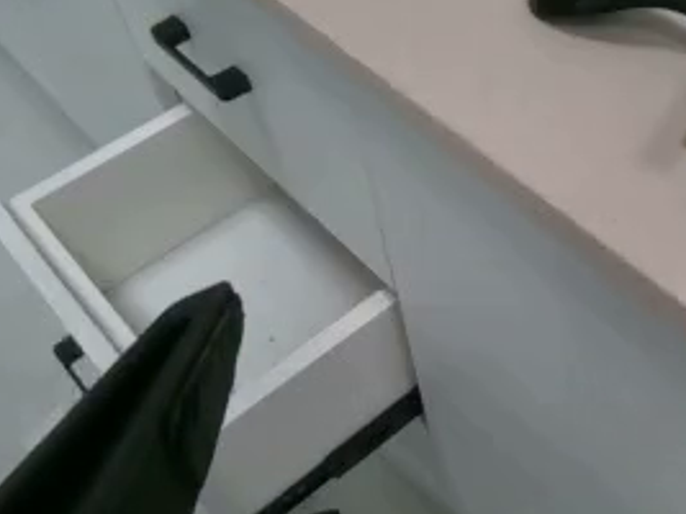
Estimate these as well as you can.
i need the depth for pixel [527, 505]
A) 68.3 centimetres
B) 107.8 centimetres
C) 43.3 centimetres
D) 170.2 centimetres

A) 68.3 centimetres

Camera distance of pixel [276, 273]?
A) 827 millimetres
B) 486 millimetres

A) 827 millimetres

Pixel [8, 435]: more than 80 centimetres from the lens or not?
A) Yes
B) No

A) Yes

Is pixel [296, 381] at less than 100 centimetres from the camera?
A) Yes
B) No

A) Yes

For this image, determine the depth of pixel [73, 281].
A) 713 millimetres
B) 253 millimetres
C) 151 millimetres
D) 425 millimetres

A) 713 millimetres

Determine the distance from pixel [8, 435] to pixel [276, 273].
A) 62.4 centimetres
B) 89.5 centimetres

A) 62.4 centimetres

